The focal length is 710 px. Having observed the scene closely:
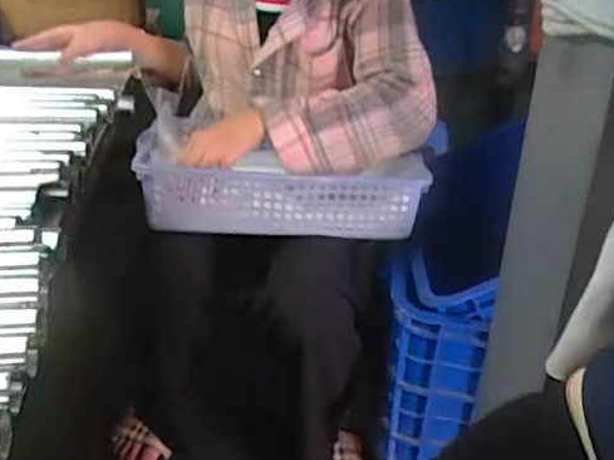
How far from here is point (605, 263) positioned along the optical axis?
1.079ft

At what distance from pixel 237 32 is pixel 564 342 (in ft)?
2.56

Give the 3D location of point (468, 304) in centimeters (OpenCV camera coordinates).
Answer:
(18.0, 8.3, 79.3)

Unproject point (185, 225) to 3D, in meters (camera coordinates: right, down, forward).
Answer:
(-0.148, -0.005, 0.868)

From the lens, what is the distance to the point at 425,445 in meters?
0.91

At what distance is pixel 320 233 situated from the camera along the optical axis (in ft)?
2.92

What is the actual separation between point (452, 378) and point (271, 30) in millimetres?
520

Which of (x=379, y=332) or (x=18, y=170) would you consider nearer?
(x=18, y=170)

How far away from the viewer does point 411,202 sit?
0.88 meters

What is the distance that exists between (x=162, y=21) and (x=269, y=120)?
4.065 ft

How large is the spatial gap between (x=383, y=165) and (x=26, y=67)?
586mm

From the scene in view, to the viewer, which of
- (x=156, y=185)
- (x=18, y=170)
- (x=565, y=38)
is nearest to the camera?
(x=565, y=38)

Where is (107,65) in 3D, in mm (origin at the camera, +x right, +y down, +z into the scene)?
(-315, -259, 1121)

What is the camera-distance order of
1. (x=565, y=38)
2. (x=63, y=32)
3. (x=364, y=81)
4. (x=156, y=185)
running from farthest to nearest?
(x=63, y=32)
(x=364, y=81)
(x=156, y=185)
(x=565, y=38)

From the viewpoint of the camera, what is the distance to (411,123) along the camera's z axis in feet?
3.08

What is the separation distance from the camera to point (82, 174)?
741mm

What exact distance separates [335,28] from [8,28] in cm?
79.6

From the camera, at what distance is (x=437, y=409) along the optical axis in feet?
2.88

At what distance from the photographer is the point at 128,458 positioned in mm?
1060

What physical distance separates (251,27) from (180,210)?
0.31 m

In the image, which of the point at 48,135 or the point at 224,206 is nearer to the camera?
the point at 48,135

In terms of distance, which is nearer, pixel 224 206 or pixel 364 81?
pixel 224 206

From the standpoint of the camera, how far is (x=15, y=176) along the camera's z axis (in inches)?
26.54
